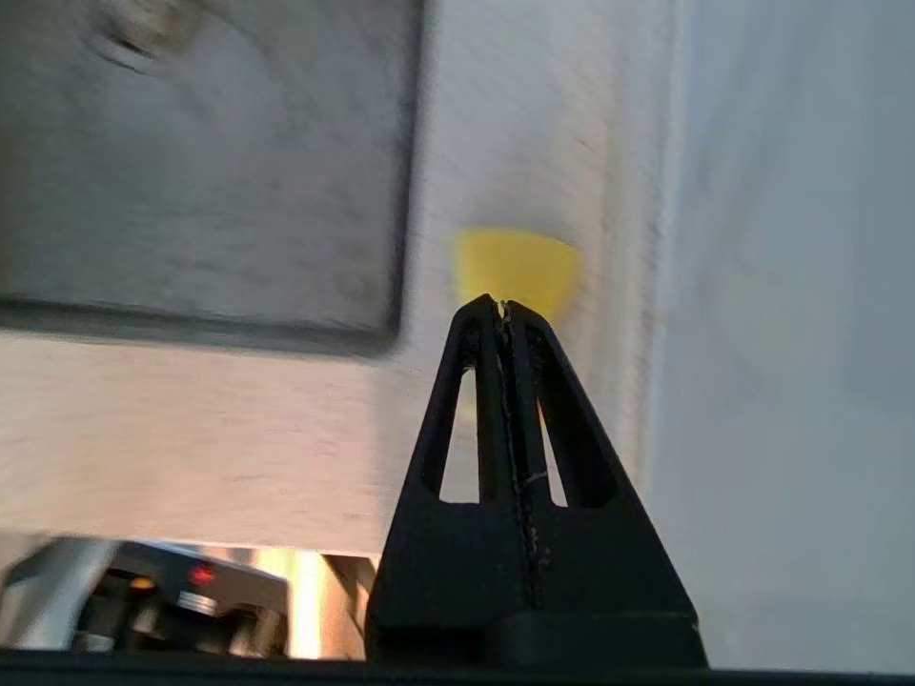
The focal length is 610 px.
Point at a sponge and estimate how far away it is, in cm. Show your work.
Location: (518, 270)
Endpoints: (454, 256), (579, 289)
Size in pixels = √((579 - 454)² + (289 - 256)²) = 129 px
True size ≈ 6.8 cm
Distance from the camera = focal length × true size / size in pixels = 610 × 6.8 / 129 = 32.2 cm
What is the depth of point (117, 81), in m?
0.54
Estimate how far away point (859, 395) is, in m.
0.30
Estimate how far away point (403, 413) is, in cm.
32.2
